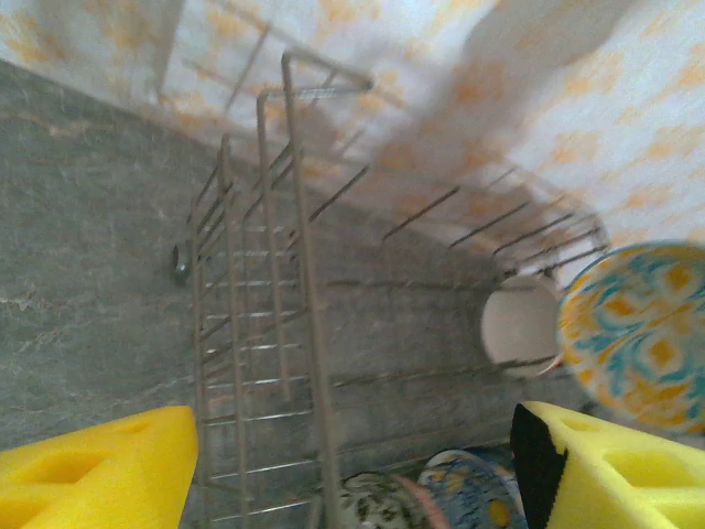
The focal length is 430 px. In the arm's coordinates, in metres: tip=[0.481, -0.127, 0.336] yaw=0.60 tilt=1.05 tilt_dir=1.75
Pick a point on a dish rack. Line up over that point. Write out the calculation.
Dish rack: pixel (344, 366)
Where the gripper would land: (121, 465)
Offset right in the image: about 0.200 m
Offset up in the image: about 0.101 m
Image right, in the arm's axes = (cos(yaw), sin(yaw)) = (cos(0.60), sin(0.60)) = (0.825, 0.565)
Image up, in the arm's axes = (-sin(yaw), cos(yaw)) = (-0.565, 0.825)
Move = offset right * image right + offset up * image up = 0.200 * (0.825, 0.565) + 0.101 * (-0.565, 0.825) = (0.108, 0.196) m
Goal = tip + move = (0.481, -0.127) + (0.108, 0.196) = (0.589, 0.069) m
Length of the move = sqrt(0.108^2 + 0.196^2) = 0.224 m
Lined up before the move (within 0.02 m)? 0.224 >= 0.02, so no
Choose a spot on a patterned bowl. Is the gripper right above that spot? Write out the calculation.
Patterned bowl: pixel (632, 309)
Where the gripper would land: (121, 465)
Offset right in the image: about 0.260 m
Offset up in the image: about 0.093 m
Image right, in the arm's axes = (cos(yaw), sin(yaw)) = (cos(0.60), sin(0.60)) = (0.825, 0.565)
Image up, in the arm's axes = (-sin(yaw), cos(yaw)) = (-0.565, 0.825)
Move = offset right * image right + offset up * image up = 0.260 * (0.825, 0.565) + 0.093 * (-0.565, 0.825) = (0.162, 0.224) m
Goal = tip + move = (0.481, -0.127) + (0.162, 0.224) = (0.643, 0.097) m
Length of the move = sqrt(0.162^2 + 0.224^2) = 0.276 m
Lined up (within 0.02 m)? 0.276 >= 0.02, so no
